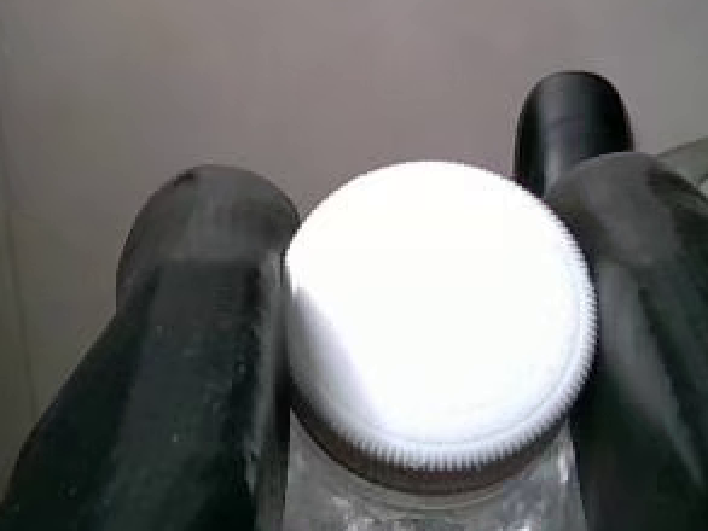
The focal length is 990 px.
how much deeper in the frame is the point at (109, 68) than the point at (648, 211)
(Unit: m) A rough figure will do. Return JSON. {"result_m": 0.58}
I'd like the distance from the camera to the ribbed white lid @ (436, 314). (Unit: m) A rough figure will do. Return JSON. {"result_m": 0.08}
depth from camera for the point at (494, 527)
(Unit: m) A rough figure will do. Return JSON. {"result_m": 0.10}
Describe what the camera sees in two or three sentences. A clear container with a round, ridged white lid sits between two dark gripper fingers, with bright light washing out most of the lid's top. Another rounded black object sticks up behind the finger on the right. The background is a plain, dull grey-brown surface.
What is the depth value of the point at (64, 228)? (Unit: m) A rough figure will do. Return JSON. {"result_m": 0.70}
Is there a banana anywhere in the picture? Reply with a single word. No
